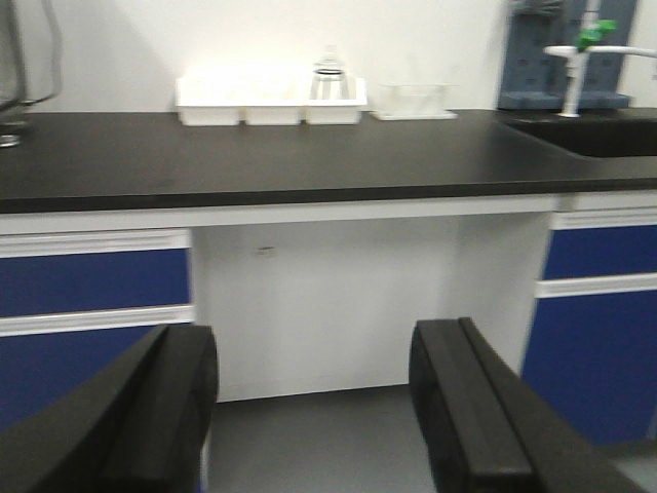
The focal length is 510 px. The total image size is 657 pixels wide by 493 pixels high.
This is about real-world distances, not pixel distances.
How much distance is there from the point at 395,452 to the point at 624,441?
52.5 centimetres

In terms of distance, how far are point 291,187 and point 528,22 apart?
1.090 meters

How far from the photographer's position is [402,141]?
1.141 metres

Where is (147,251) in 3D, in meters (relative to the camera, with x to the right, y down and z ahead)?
(-0.277, 0.042, 0.838)

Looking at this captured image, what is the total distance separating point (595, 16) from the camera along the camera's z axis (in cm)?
139.4

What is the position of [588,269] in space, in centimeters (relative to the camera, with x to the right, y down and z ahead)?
(52.6, 8.4, 99.0)

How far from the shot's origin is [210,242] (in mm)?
1227

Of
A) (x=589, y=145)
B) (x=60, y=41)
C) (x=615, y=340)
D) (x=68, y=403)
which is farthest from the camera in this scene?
(x=589, y=145)

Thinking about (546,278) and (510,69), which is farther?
(510,69)

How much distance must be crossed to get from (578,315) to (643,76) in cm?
103.4

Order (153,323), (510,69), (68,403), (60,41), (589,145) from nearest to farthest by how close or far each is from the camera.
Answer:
(68,403) → (153,323) → (60,41) → (589,145) → (510,69)

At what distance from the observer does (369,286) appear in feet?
4.406

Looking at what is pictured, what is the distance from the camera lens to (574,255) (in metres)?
0.973

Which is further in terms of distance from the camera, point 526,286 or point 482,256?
point 482,256

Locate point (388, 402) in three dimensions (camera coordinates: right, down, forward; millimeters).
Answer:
(204, 498, 1441)

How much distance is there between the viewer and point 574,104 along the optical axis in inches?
58.46

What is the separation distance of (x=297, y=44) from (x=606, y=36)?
917 millimetres

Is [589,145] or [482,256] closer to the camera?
[482,256]

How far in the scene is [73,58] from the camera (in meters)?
1.351

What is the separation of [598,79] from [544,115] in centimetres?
28.8

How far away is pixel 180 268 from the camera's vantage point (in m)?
0.857

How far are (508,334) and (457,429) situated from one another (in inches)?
44.56

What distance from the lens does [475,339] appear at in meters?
0.108
